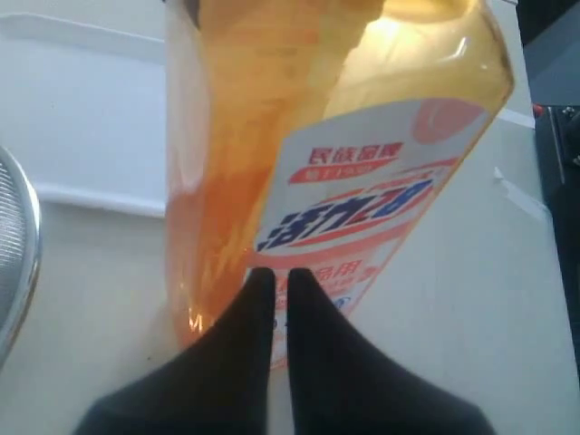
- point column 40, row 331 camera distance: 23 cm
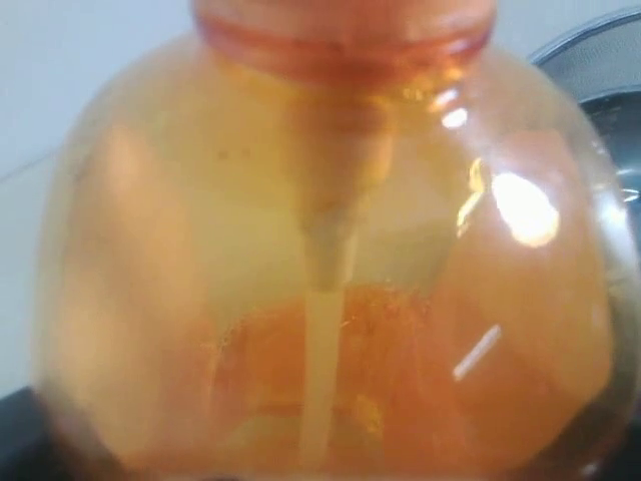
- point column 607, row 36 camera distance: 25 cm
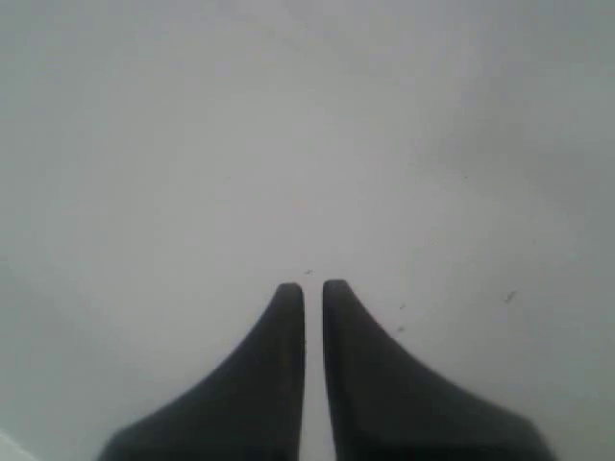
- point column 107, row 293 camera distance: 66 cm
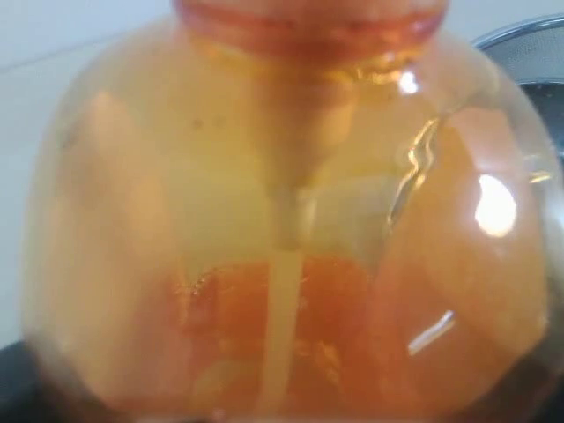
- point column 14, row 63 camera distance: 39 cm
